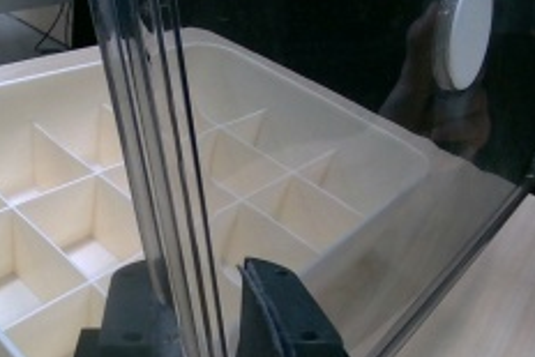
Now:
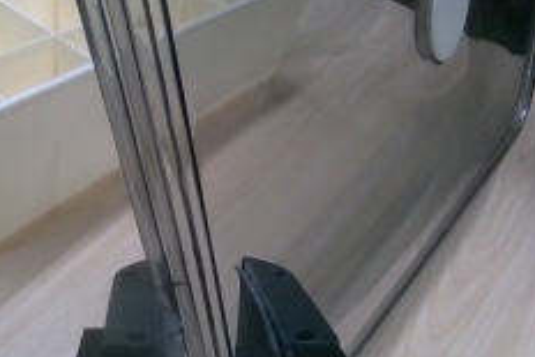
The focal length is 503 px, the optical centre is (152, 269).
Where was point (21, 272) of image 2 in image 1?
out of view
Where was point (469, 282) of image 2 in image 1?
out of view
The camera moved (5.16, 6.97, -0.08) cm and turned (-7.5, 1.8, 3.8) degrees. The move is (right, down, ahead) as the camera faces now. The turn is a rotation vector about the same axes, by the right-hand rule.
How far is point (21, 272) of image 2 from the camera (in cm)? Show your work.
Match in image 1: out of view, so can't triangulate
Depth ≈ 22.7 cm
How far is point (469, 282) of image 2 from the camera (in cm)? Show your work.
Match in image 1: out of view, so can't triangulate
Depth ≈ 26.8 cm
